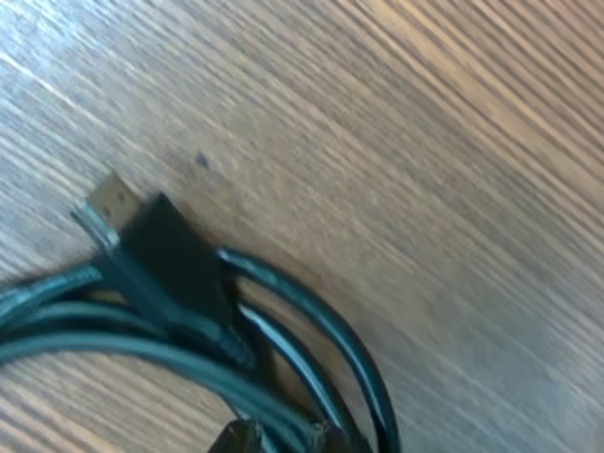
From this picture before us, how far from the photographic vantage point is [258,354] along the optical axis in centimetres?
15.5

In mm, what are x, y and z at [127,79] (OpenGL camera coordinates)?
(-40, 34, -143)

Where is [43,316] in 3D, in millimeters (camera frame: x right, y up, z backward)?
(-61, -21, -144)

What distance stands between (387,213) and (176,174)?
52mm

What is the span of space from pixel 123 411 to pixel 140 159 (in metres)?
0.063

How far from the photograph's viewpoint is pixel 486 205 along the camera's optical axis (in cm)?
15.7

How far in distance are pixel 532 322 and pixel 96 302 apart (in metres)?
0.111

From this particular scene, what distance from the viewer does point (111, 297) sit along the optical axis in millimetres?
147

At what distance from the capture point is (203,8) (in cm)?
14.2

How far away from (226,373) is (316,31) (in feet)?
0.276

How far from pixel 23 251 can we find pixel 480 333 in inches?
4.56

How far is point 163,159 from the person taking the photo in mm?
146

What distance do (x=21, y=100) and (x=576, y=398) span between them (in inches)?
6.29

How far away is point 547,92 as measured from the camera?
0.506 ft

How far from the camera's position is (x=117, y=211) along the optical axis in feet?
0.476

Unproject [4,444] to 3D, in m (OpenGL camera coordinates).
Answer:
(-0.074, -0.055, -0.152)

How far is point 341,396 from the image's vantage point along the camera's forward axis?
0.523 ft

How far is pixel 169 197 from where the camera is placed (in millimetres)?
148
